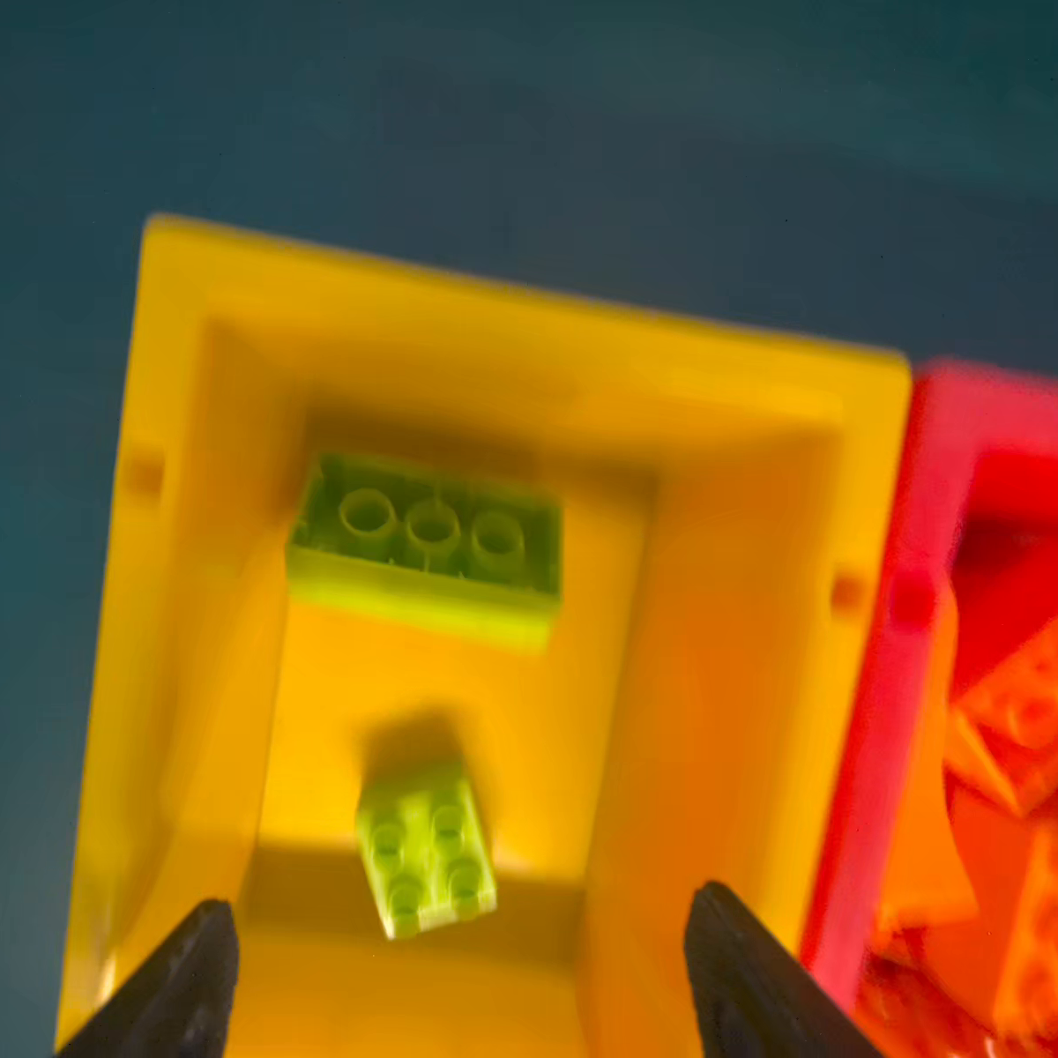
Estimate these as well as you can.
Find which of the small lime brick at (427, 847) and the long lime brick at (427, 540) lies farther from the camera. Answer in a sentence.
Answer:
Of the pair the small lime brick at (427, 847) and the long lime brick at (427, 540), the one farther out is the small lime brick.
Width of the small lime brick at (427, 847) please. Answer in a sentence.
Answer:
The breadth of the small lime brick at (427, 847) is about 3.2 cm.
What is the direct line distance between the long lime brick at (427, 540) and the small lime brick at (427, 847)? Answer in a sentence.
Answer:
A straight line from the long lime brick at (427, 540) to the small lime brick at (427, 847) would be 7.7 cm long.
